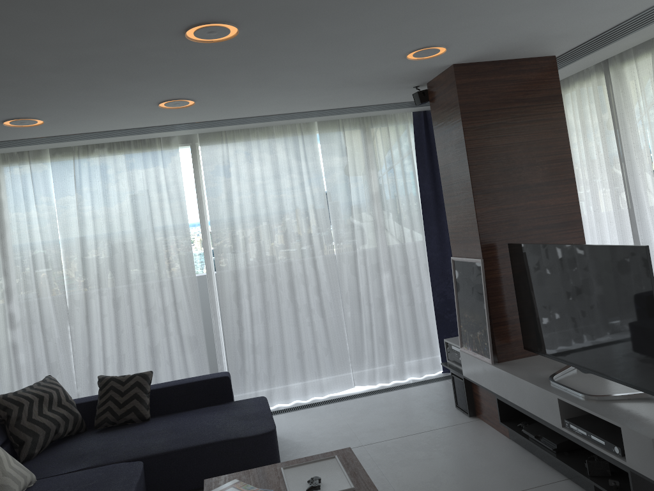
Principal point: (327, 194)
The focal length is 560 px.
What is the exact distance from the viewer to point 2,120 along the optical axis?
372cm

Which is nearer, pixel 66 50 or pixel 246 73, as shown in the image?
pixel 66 50

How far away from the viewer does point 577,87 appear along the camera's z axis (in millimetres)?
4889

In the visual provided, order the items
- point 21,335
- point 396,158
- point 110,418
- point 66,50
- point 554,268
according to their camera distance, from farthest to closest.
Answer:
point 396,158, point 21,335, point 110,418, point 554,268, point 66,50

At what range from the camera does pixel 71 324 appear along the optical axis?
16.0 feet

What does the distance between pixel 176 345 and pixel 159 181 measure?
4.85 feet

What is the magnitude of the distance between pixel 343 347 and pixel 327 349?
16 cm

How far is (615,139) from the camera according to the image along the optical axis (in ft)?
14.9

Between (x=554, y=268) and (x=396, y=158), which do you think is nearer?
(x=554, y=268)

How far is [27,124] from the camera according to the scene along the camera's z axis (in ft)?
12.8

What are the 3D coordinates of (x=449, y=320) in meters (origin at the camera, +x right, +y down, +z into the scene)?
(1.19, 1.22, 5.47)

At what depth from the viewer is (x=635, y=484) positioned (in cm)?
254

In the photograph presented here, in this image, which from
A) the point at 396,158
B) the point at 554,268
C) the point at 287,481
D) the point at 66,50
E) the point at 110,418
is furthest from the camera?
the point at 396,158

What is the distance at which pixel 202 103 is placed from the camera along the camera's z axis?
4.01 metres

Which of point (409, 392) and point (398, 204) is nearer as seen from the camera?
point (409, 392)

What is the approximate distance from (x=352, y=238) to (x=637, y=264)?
2953mm

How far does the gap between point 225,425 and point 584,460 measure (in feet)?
7.36

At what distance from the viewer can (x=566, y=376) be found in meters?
3.33

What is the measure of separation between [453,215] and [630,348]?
1663 millimetres

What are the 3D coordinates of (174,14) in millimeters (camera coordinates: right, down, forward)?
(-648, -764, 2388)

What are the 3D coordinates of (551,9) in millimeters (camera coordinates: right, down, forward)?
(1201, -990, 3017)

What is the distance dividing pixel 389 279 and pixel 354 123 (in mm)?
1546

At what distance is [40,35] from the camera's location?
242 cm
